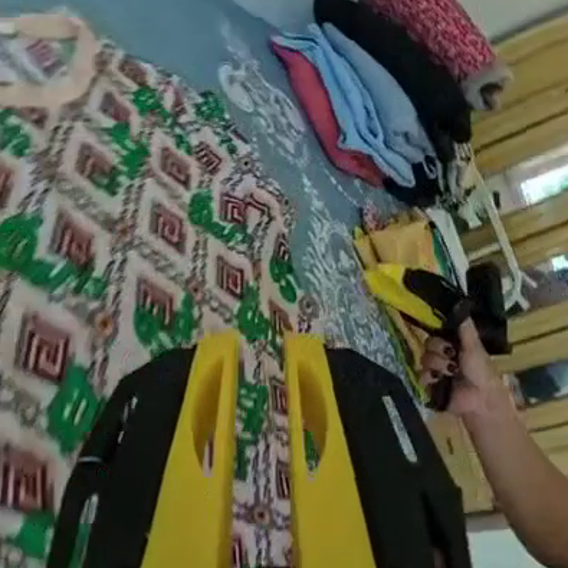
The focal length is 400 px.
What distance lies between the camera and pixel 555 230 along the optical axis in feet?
4.171

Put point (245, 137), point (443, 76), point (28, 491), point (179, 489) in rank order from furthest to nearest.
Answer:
point (443, 76), point (245, 137), point (28, 491), point (179, 489)

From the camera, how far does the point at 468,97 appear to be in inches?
26.98

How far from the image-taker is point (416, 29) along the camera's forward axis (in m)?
0.670

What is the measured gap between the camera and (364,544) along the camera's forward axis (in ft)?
0.201

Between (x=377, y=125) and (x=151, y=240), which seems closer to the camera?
(x=151, y=240)

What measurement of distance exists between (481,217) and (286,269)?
1.219 metres

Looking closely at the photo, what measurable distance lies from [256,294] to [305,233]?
0.191m

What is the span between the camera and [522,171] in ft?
4.288

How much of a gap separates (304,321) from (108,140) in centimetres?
26.8

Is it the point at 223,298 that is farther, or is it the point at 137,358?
the point at 223,298

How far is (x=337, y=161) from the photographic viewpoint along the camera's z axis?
75.2 cm

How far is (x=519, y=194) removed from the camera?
132.9 cm

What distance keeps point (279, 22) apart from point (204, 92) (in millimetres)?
485

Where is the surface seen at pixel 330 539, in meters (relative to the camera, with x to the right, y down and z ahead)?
(0.009, 0.045, 0.062)

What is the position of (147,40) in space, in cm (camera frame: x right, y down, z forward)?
(-15.5, -29.3, 42.7)

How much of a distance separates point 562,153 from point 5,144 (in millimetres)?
1549

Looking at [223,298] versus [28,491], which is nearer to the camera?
[28,491]

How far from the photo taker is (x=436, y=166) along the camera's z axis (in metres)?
0.890

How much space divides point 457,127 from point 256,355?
0.654 m

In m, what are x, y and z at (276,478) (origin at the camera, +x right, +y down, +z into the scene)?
(-0.005, 0.155, 0.302)

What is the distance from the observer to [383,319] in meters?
0.641

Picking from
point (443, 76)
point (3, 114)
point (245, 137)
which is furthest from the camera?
point (443, 76)
